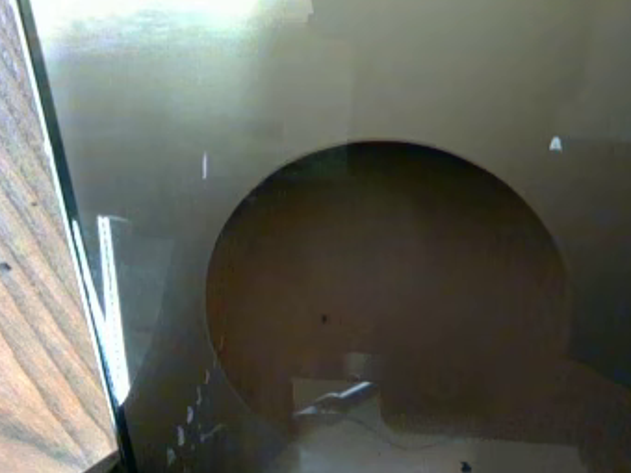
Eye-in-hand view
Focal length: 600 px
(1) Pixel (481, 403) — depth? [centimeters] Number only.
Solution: 8.1
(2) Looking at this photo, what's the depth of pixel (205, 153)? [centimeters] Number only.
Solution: 7.5
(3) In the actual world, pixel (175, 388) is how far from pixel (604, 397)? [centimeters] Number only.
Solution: 6.0
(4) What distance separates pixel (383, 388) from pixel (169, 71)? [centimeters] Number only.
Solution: 4.8
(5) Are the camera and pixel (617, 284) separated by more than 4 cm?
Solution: Yes.
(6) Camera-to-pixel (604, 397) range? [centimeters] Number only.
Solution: 7.7
